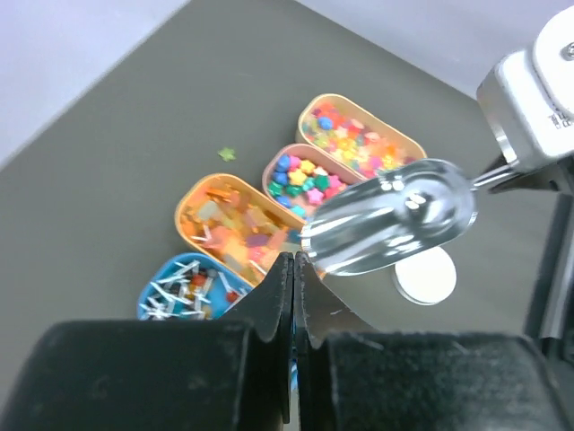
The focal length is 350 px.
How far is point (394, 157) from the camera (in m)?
0.529
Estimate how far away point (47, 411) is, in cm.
3.0
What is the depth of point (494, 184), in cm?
24.6
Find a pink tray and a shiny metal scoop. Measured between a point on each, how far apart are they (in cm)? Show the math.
Pink tray: pixel (319, 157), depth ≈ 48.5 cm
Shiny metal scoop: pixel (405, 211), depth ≈ 23.6 cm
Offset in the image plane ≈ 8.6 cm
Depth offset = 48.5 - 23.6 = 24.9 cm
Distance = √(offset in the image plane² + depth offset²) = √(8.6² + 24.9²) = 26.3 cm
